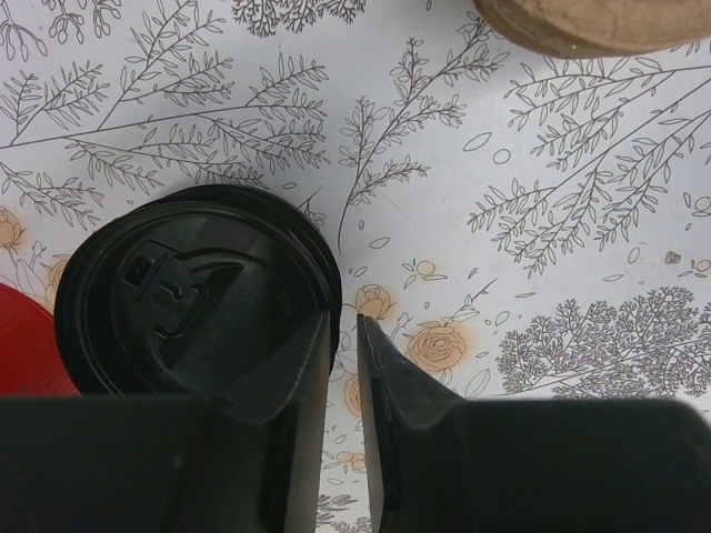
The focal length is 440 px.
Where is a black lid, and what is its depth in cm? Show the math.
Location: (186, 291)
Opposite edges: (58, 339), (328, 249)
Size in pixels = √((328 - 58)² + (339 - 249)²) = 285 px
True size ≈ 10.6 cm
Distance from the camera = focal length · true size / size in pixels = 440 · 10.6 / 285 = 16.4 cm
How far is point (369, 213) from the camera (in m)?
0.181
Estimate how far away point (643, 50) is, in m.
0.083
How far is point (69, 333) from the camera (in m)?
0.158
